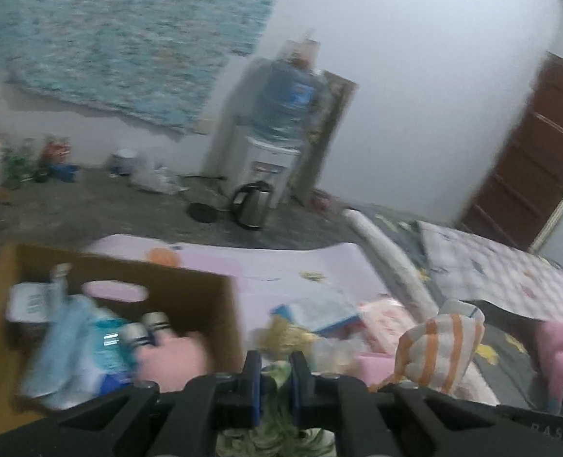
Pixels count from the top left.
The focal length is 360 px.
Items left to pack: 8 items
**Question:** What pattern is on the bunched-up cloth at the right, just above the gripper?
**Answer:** It has orange and white stripes.

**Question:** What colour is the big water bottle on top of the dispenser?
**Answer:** Translucent blue

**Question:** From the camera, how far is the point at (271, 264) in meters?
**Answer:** 0.72

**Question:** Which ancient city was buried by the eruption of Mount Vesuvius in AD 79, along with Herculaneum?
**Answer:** Pompeii

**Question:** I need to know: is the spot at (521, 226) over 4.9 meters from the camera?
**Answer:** no

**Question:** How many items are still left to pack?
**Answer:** There are 8 items left to pack.

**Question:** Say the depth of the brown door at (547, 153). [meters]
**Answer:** 2.33

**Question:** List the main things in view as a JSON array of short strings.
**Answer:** ["cardboard box", "kettle", "water dispenser", "large water bottle", "door", "bunched-up cloth", "plastic bag", "black gripper"]

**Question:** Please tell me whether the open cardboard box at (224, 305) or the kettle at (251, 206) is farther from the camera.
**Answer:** kettle

